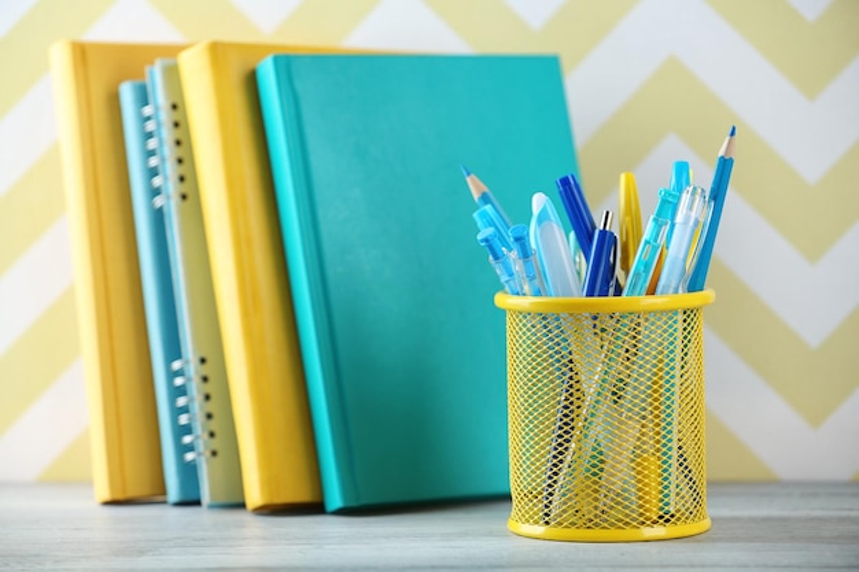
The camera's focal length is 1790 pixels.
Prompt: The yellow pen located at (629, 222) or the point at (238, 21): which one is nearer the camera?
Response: yellow pen located at (629, 222)

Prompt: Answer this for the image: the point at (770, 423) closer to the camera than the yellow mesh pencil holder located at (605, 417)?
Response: no

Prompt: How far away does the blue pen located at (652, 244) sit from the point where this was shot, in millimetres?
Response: 754

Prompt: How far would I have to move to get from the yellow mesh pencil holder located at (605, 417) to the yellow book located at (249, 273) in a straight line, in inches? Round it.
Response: 7

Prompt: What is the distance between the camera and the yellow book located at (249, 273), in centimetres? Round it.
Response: 83

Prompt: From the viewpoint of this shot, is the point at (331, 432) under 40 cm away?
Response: no

